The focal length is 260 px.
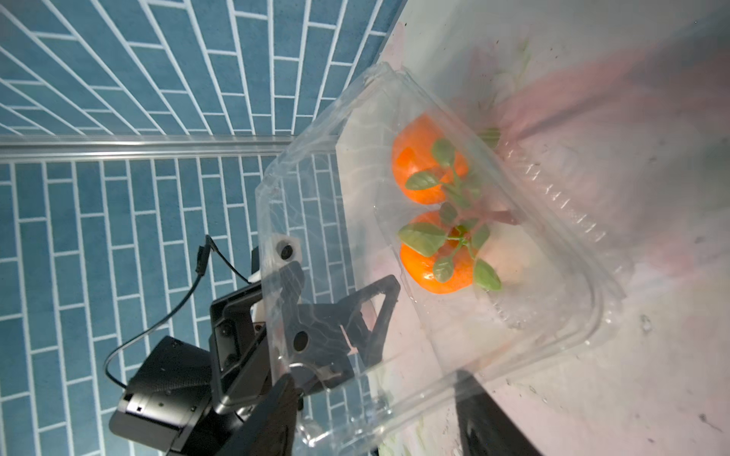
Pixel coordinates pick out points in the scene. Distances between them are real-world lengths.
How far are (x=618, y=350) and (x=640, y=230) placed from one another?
0.195 feet

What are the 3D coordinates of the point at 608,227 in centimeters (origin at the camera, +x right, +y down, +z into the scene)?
(12.2, -0.4, 13.1)

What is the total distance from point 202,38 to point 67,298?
1.645ft

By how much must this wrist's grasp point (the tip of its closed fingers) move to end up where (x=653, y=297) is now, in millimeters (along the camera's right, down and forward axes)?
(130, -24, 22)

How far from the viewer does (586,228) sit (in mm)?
140

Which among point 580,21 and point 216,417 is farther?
point 216,417

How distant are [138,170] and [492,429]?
690 mm

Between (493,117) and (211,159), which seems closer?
(493,117)

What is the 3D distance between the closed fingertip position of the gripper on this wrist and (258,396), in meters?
0.13

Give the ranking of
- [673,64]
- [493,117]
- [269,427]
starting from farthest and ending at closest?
[493,117] → [673,64] → [269,427]

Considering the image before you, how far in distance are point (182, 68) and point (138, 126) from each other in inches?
7.80

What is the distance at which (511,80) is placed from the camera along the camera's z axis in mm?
171

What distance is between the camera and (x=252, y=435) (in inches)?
2.60

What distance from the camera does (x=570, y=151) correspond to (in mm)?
143

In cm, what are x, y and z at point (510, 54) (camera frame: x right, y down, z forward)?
(9.4, -11.2, 17.0)

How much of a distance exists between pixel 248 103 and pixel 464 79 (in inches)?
15.37

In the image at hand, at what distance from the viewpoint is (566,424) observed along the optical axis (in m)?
0.16

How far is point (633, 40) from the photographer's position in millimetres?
114

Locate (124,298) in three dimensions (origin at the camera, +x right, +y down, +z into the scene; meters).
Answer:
(-0.470, 0.113, 0.493)

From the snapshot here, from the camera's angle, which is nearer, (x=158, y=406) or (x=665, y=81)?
(x=665, y=81)

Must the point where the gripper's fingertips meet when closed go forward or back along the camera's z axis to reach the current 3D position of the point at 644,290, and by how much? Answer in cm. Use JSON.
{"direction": "forward", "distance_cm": 2.5}

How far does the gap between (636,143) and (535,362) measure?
5.30 inches

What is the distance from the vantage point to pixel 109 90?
1.203ft

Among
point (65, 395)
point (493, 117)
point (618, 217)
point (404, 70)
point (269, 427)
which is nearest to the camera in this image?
point (269, 427)

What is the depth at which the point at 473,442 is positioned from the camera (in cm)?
7.8

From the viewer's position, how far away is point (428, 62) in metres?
0.25

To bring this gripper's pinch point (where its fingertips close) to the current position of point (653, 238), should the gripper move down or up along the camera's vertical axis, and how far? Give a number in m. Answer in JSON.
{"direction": "up", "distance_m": 0.050}
